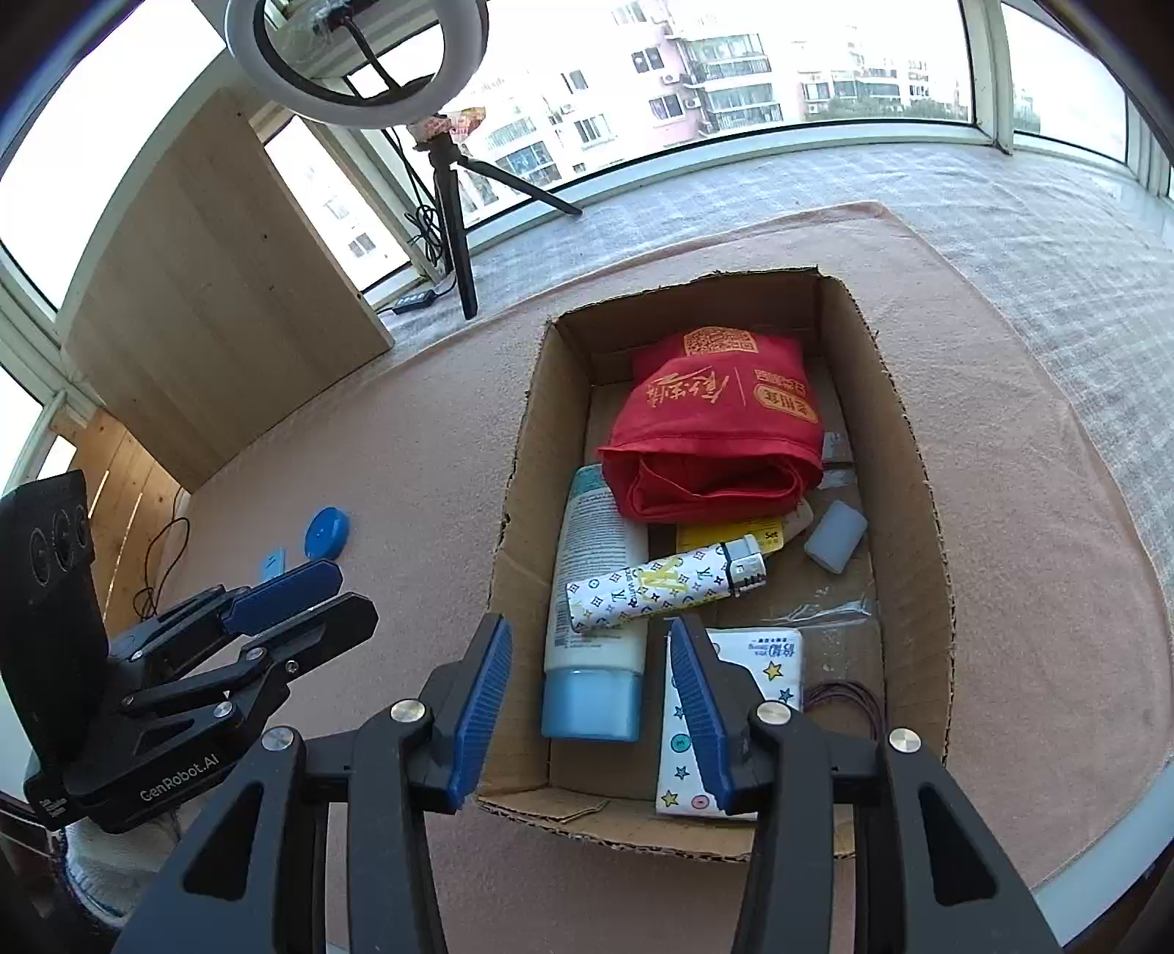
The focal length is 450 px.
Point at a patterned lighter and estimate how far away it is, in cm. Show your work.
Pixel: (665, 584)
Endpoints: (568, 612), (763, 559)
Size in pixels = sqrt((763 - 568)^2 + (612 - 559)^2) = 202 px
Physical size ≈ 8.2 cm
Depth = focal length * physical size / size in pixels = 450 * 8.2 / 202 = 18.3 cm
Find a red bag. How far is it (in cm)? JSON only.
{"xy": [716, 434], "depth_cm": 18.5}
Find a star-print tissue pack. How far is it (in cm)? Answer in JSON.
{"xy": [774, 657], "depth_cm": 15.2}
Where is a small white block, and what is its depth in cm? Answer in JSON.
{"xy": [837, 536], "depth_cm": 18.5}
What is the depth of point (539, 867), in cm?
17.4
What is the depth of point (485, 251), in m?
0.500
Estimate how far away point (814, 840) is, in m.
0.045
